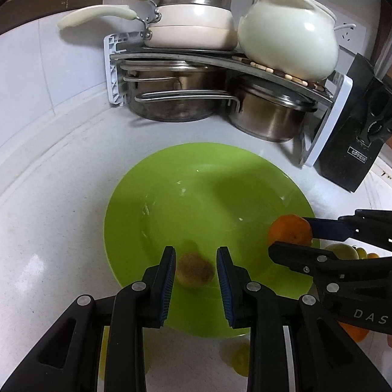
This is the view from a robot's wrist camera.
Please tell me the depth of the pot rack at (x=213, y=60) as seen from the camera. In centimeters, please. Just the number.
20.2
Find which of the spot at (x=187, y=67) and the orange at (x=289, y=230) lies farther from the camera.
spot at (x=187, y=67)
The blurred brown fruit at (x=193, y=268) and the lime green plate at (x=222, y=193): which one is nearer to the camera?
blurred brown fruit
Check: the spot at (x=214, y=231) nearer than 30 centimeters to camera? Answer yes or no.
yes
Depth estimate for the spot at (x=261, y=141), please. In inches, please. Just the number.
11.8
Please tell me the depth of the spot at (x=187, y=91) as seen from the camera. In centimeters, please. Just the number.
24.9
